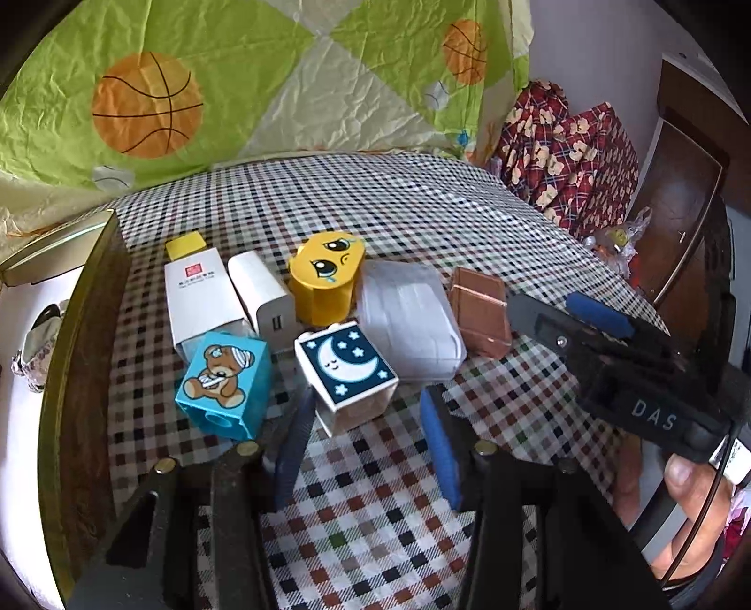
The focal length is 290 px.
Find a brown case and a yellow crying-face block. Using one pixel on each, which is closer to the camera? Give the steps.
Brown case: at (478, 295), depth ~ 18.8 cm
Yellow crying-face block: at (324, 268), depth ~ 16.0 cm
Depths: 16.0 < 18.8
Closer: yellow crying-face block
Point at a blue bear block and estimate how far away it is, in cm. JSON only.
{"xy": [225, 388], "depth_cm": 10.0}
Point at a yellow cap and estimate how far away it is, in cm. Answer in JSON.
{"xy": [191, 242], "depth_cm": 17.4}
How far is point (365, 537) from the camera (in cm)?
9.4
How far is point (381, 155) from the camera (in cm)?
44.3
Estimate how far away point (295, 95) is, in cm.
30.2
